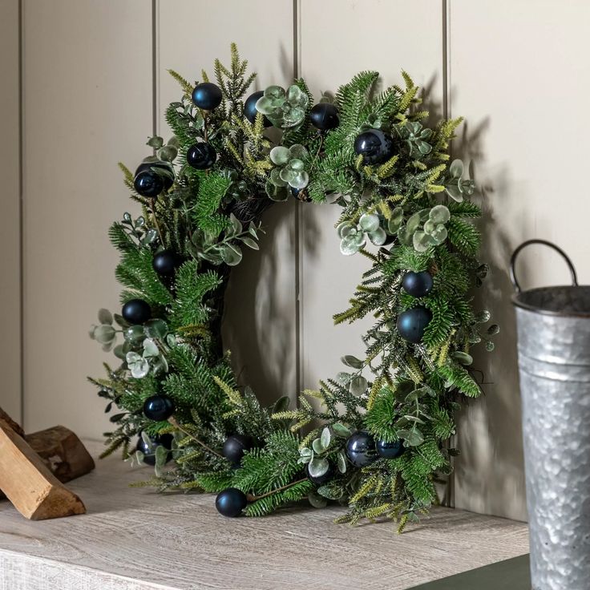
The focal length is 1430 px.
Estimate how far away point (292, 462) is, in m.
1.691
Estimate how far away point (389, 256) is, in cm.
166.3
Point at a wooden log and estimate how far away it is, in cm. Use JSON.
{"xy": [62, 452], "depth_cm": 187.2}
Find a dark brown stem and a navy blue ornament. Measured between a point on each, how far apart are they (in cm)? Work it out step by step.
Dark brown stem: pixel (273, 491), depth ≈ 169.0 cm
Navy blue ornament: pixel (373, 147), depth ≈ 160.9 cm
Gap in the image plane ≈ 41.5 cm
Depth gap = 169.0 − 160.9 = 8.1 cm
Total distance = √(gap in the image plane² + depth gap²) = √(41.5² + 8.1²) = 42.3 cm
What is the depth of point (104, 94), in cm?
204.1
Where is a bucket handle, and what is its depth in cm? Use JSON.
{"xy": [543, 244], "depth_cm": 142.0}
